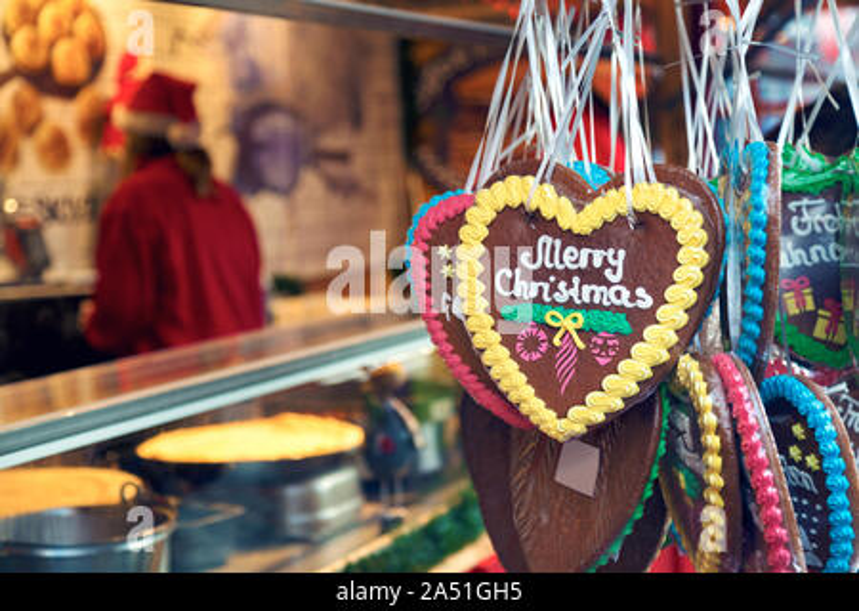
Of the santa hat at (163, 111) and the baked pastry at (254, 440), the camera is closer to the baked pastry.
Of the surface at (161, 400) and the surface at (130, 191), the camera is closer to the surface at (161, 400).
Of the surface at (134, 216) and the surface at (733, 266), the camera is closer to the surface at (733, 266).
